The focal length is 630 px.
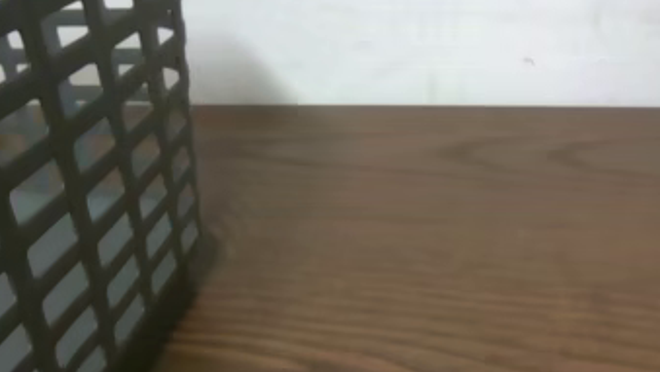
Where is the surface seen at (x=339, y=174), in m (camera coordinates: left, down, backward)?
(-0.009, -0.009, -0.513)

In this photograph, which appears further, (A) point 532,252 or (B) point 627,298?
(A) point 532,252

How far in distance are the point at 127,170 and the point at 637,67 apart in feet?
1.56

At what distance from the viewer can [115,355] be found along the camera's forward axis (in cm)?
28.6

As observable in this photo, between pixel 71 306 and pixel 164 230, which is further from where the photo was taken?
pixel 164 230

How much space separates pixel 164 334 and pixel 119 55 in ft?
0.52

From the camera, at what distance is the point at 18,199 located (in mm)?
210

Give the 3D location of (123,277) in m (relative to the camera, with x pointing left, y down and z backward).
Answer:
(0.090, 0.040, -0.282)

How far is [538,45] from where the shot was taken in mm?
570

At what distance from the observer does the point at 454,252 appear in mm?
405

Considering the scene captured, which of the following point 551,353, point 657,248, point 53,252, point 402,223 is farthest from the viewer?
point 402,223

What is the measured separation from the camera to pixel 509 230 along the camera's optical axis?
42.1 centimetres

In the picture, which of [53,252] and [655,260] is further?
[655,260]

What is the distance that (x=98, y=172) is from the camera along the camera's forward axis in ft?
0.83

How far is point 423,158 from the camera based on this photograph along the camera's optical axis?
524 mm

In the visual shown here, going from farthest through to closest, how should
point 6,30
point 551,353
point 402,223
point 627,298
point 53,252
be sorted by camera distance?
point 402,223 > point 627,298 > point 551,353 > point 53,252 > point 6,30

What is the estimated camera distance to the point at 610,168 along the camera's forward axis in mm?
480

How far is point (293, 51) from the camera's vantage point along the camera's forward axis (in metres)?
0.62

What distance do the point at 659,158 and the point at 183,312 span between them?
378 millimetres

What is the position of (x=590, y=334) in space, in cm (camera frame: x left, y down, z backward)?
(-14.0, 7.9, -32.9)

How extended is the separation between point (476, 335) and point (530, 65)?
329mm

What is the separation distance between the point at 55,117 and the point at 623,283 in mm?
312

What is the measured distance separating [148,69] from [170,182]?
0.06 m
